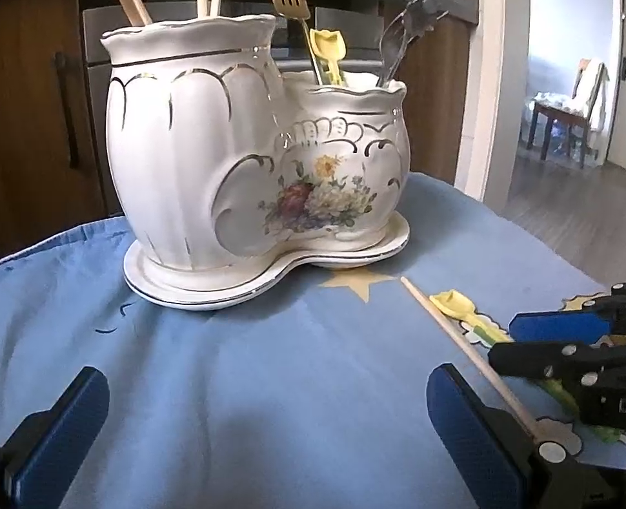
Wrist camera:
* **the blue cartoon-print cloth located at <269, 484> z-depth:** 0.129 m
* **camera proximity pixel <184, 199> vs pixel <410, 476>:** pixel <410, 476>
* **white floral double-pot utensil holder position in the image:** <262, 161>
